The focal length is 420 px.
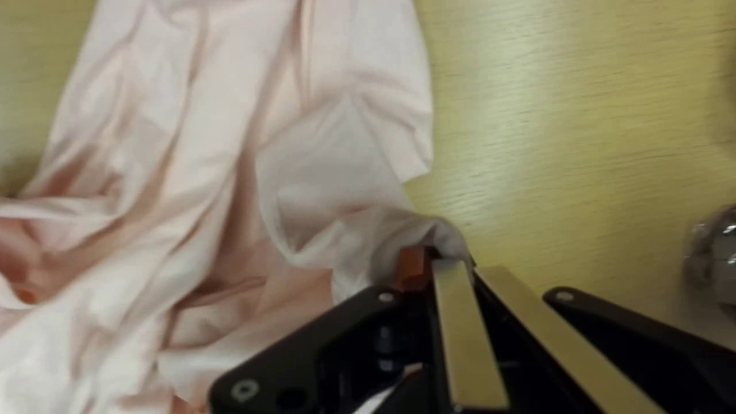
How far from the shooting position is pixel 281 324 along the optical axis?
0.656ft

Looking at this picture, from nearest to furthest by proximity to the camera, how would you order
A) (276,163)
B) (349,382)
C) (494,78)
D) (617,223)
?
(349,382)
(276,163)
(494,78)
(617,223)

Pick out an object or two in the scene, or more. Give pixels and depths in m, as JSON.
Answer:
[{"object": "cloth", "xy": [190, 150], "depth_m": 0.204}]

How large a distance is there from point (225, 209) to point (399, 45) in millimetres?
120

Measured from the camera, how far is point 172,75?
0.637 feet

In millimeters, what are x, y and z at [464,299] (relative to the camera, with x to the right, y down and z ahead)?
(26, 25, 115)

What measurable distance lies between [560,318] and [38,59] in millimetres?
236

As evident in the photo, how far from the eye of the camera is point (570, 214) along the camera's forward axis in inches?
11.24

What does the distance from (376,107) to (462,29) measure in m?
0.060

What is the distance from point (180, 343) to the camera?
0.686ft

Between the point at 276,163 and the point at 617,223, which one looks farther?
the point at 617,223

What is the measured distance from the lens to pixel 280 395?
8.3 cm

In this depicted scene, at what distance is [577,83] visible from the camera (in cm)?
24.5

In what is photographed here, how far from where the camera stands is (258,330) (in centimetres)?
20.1

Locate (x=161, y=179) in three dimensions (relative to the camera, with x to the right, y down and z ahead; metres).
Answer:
(-0.102, -0.015, 0.207)

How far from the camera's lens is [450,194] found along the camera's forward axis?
261 millimetres

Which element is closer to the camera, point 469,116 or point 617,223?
point 469,116

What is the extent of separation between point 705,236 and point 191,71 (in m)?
0.365
